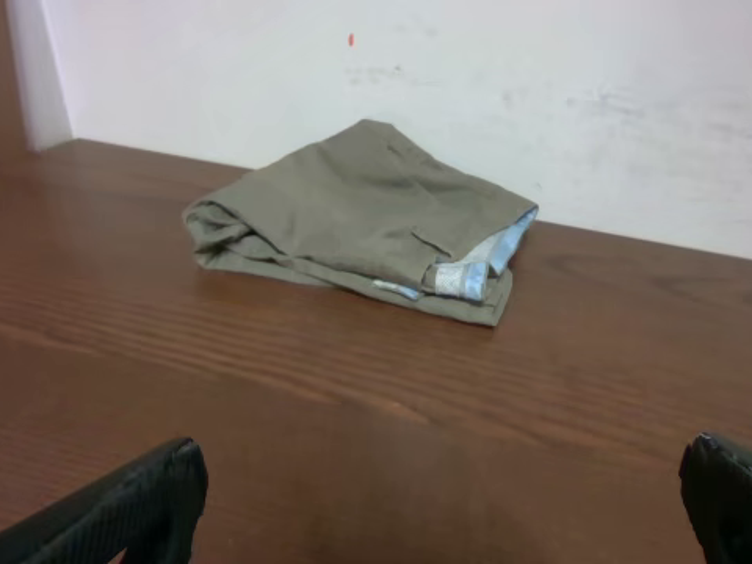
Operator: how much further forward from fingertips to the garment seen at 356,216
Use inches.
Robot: 15.4 inches in the pointing direction.
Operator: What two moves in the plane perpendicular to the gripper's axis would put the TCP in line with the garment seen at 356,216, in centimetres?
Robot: It's 8.5 centimetres left and 8.5 centimetres down in the gripper's frame.
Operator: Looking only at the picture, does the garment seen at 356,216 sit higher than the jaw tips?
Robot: Yes.
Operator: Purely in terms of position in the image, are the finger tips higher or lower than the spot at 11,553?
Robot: The finger tips are higher in the image.
